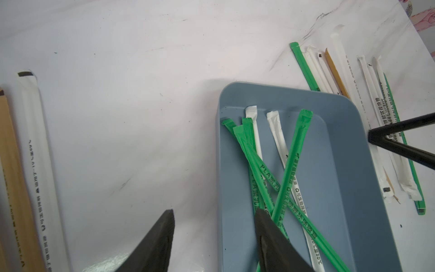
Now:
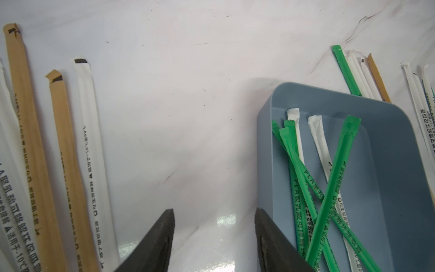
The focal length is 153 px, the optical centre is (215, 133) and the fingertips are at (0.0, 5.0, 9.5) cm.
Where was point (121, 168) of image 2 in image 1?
[72, 180]
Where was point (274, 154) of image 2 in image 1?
[231, 152]
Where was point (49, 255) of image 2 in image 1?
out of view
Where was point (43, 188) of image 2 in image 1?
out of view
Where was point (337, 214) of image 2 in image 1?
[294, 204]
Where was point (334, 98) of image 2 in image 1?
[288, 94]
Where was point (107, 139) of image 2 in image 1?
[56, 152]
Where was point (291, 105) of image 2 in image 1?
[247, 102]
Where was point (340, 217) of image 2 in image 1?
[297, 206]
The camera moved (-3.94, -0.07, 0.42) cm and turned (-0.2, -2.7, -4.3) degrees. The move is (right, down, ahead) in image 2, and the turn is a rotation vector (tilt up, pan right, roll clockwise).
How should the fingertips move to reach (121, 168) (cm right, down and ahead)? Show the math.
In image 1: (72, 180)
Lens distortion: small
Corrected for the turn = (72, 180) rotated by (0.2, 2.7, 4.3) degrees = (82, 167)
Disparity in x = 82 - 121 = -39 px
Pixels from centre = 82 - 215 = -133 px
Depth = (focal length * move right - pixels from centre * move ahead) / disparity = (153 * (-3.94) - (-133) * 0.42) / (-39) = (-602.82 - (-55.86)) / (-39) = -546.96 / (-39) = 14.0 cm
Right of the camera = (x - centre x) * depth / focal length = (121 - 215) * 14.0 / 153 = -8.6 cm
Down from the camera = (y - centre y) * depth / focal length = (168 - 133) * 14.0 / 153 = 3.2 cm
From the fingertips = (right, down, depth) - fingertips = (-8.6, 3.2, 14.0) - (0.0, 5.0, 9.5) = (-8.6, -1.8, 4.5) cm
Between the fingers? no
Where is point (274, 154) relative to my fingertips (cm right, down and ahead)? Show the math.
In image 1: (231, 152)
Lens distortion: small
Corrected for the turn = (231, 152) rotated by (0.2, 2.7, 4.3) degrees = (237, 153)
Disparity in x = 237 - 274 = -37 px
Pixels from centre = 237 - 215 = 22 px
Depth = (focal length * move right - pixels from centre * move ahead) / disparity = (153 * (-3.94) - 22 * 0.42) / (-37) = (-602.82 - 9.24) / (-37) = -612.06 / (-37) = 16.5 cm
Right of the camera = (x - centre x) * depth / focal length = (274 - 215) * 16.5 / 153 = 6.4 cm
Down from the camera = (y - centre y) * depth / focal length = (154 - 133) * 16.5 / 153 = 2.3 cm
From the fingertips = (right, down, depth) - fingertips = (6.4, 2.3, 16.5) - (0.0, 5.0, 9.5) = (6.4, -2.7, 7.0) cm
Between the fingers? no
